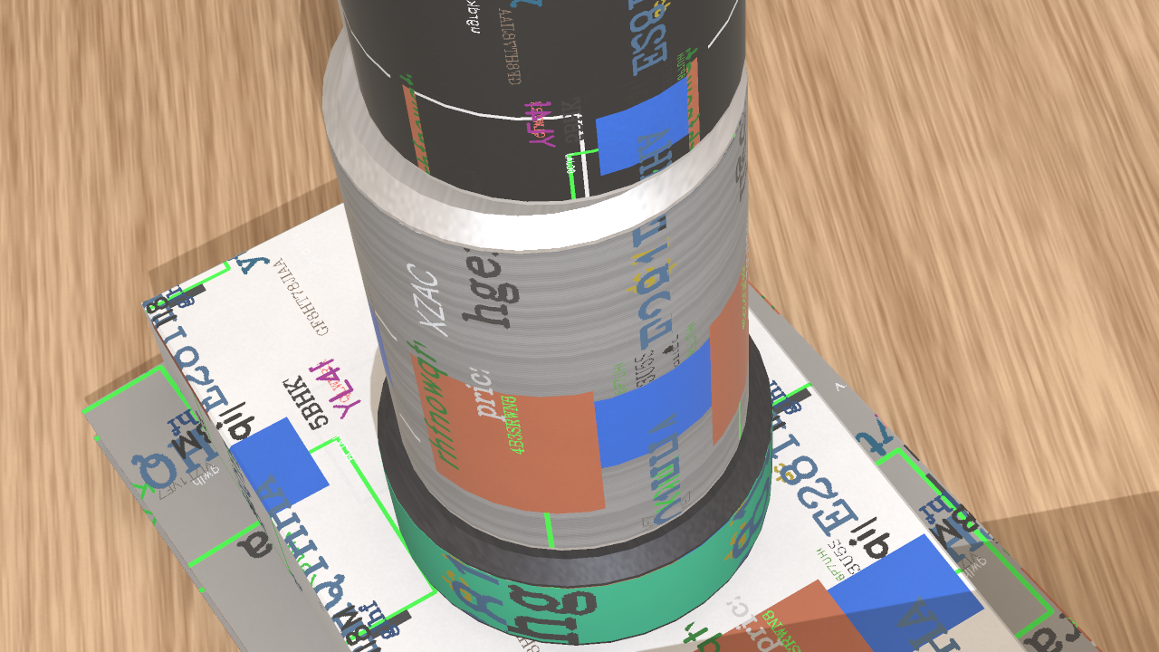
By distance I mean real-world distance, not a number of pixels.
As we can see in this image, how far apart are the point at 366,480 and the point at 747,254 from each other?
0.127 m

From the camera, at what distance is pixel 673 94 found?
1.150 feet

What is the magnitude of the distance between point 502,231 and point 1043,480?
0.227 m

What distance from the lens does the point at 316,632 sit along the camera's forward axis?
0.521 metres

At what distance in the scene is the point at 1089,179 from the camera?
59.9 cm

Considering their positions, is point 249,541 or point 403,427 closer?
point 403,427

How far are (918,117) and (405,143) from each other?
0.280 metres

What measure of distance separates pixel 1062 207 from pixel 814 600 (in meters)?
0.162

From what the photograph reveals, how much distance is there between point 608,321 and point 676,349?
0.023 metres

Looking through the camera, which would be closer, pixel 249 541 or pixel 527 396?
pixel 527 396

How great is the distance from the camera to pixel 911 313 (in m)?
0.578

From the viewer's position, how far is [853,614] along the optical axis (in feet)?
1.582

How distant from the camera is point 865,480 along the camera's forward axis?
501 millimetres

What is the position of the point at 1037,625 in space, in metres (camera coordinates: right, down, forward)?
(0.105, 0.068, 0.510)

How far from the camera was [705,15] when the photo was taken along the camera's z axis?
1.128ft

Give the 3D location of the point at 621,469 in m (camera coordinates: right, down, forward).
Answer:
(0.008, 0.027, 0.428)

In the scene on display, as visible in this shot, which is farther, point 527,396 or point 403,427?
point 403,427

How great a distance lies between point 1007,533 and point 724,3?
231 mm

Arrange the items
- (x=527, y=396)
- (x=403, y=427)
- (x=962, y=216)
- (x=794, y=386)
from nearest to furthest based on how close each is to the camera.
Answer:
(x=527, y=396) → (x=403, y=427) → (x=794, y=386) → (x=962, y=216)

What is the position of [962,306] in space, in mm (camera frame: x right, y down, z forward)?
(99, -5, 578)

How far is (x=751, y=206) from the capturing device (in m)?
0.601

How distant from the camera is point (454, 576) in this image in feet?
1.545

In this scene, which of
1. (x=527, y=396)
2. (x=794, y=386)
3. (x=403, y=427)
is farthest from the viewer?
(x=794, y=386)
